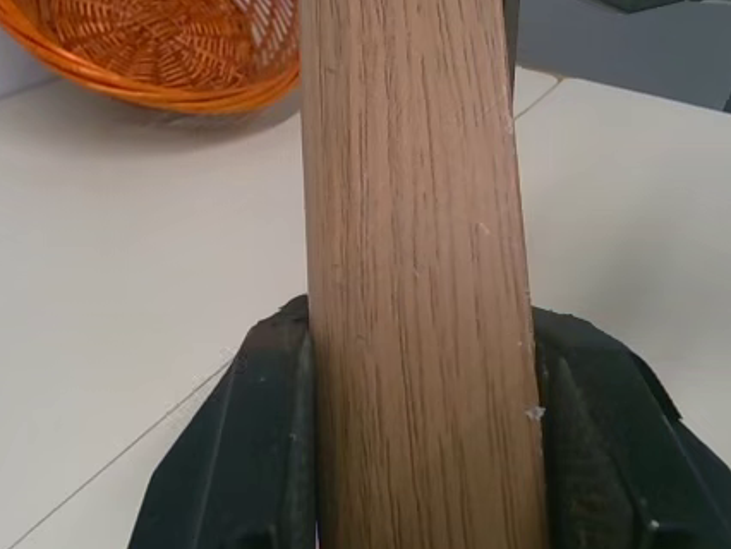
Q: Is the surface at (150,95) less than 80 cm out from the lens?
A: Yes
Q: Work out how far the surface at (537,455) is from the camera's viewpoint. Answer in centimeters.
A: 7.9 cm
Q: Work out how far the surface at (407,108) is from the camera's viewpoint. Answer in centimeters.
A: 8.9 cm
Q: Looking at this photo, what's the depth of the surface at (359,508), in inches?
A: 3.2 in
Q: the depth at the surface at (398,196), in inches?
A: 3.4 in
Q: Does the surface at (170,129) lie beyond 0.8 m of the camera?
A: No
